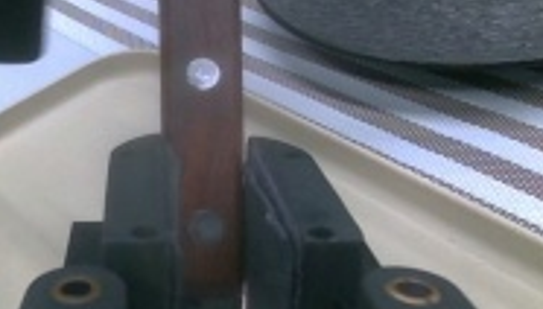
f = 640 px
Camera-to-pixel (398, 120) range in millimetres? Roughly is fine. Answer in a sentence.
Pixel (398, 120) sits about 272 millimetres away.

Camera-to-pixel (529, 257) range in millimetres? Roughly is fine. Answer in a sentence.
Pixel (529, 257) sits about 204 millimetres away.

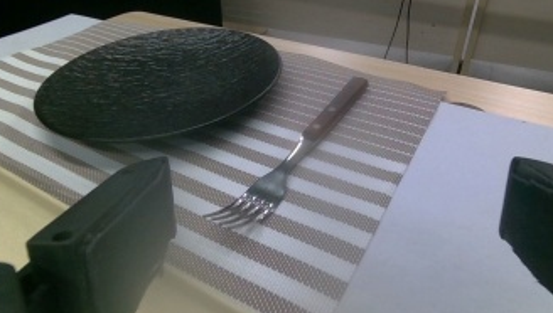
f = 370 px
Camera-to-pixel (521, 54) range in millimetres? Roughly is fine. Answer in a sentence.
Pixel (521, 54) sits about 1202 millimetres away.

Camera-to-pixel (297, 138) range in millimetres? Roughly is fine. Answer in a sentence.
Pixel (297, 138) sits about 278 millimetres away.

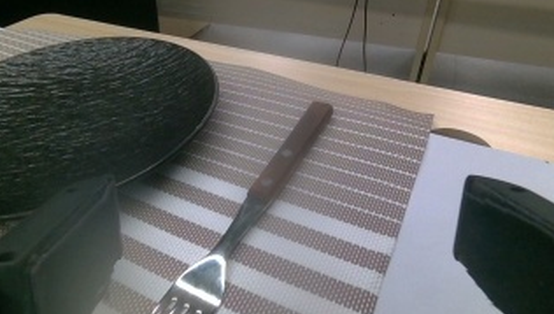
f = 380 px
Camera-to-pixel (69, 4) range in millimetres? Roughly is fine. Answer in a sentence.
Pixel (69, 4) sits about 900 millimetres away.

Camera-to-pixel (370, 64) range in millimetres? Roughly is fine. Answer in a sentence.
Pixel (370, 64) sits about 1352 millimetres away.

